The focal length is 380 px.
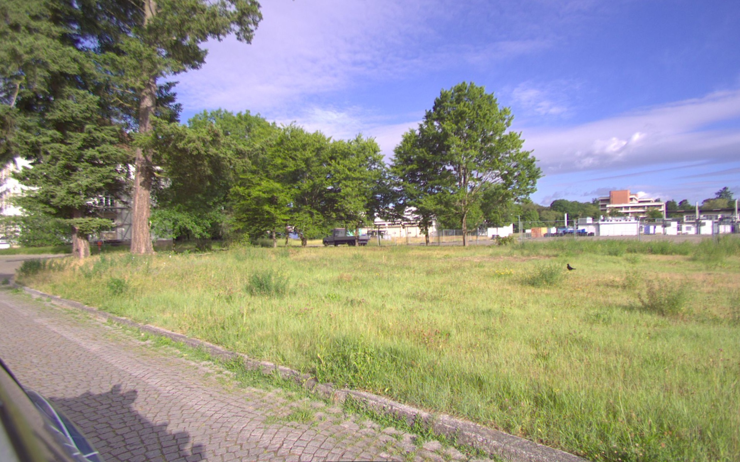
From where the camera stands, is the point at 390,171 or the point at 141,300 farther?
the point at 390,171

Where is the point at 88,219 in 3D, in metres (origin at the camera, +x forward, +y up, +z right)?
(23.01, 0.58, -16.51)

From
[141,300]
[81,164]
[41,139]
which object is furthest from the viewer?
[81,164]

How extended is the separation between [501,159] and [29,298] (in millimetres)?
25641

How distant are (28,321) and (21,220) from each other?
141ft

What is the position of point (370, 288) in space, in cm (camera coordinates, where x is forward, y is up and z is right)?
(976, -144, 16)

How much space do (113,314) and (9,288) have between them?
8.85m

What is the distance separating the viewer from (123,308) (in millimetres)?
7447

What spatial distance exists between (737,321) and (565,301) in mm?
2510

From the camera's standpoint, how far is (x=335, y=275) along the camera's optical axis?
40.9 ft

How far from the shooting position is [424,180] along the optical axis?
2932 centimetres

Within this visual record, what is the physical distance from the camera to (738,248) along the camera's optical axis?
18.2 metres

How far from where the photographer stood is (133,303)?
7968 mm

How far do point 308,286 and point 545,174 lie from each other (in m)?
20.5

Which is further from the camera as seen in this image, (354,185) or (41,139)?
(354,185)

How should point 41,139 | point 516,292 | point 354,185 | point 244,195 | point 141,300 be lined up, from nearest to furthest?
point 141,300 < point 516,292 < point 41,139 < point 354,185 < point 244,195

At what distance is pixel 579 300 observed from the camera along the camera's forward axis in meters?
7.99

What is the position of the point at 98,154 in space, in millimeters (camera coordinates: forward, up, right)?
(19196, 3665, -13253)

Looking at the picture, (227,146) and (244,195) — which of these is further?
(244,195)

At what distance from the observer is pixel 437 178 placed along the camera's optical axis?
26.4 meters

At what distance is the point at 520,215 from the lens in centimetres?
2503

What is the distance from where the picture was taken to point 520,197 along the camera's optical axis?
25.9 m

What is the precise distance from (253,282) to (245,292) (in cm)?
123
